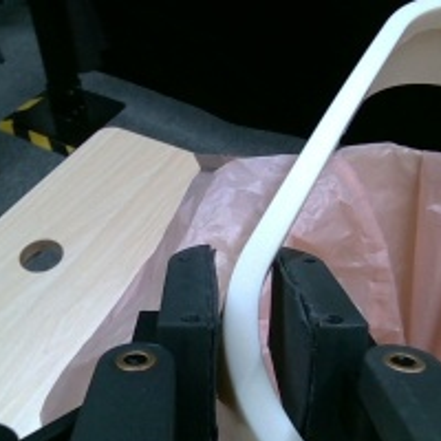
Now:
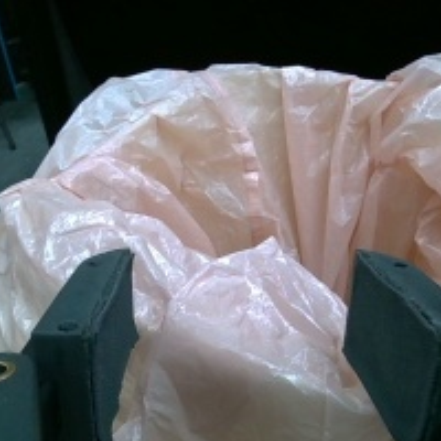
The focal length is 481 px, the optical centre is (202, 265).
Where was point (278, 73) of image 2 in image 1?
[418, 157]
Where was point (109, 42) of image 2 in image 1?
out of view
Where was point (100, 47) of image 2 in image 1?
out of view
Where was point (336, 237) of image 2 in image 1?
out of view
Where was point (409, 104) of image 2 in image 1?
out of view
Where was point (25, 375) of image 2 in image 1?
on the gripper
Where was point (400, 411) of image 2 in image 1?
on the gripper
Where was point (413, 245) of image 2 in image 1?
out of view
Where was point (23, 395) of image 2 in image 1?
on the gripper
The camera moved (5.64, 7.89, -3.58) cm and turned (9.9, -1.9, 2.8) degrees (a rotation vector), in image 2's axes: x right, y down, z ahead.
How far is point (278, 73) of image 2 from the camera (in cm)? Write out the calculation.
Same point in image 1: (418, 157)
Lens distortion: small
With the camera's turn undone = (418, 157) rotated by (-9.9, 1.9, -2.8) degrees = (428, 230)
Disparity in y = 230 - 73 = 157 px
Pixels from centre = 230 - 265 = -35 px
Depth = (focal length * move down - pixels from centre * move ahead) / disparity = (481 * 7.89 - (-35) * (-3.58)) / 157 = (3795.09 - 125.3) / 157 = 3669.79 / 157 = 23.4 cm
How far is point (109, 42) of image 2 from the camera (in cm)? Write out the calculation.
Same point in image 1: out of view, so can't triangulate
Depth ~ 150.1 cm
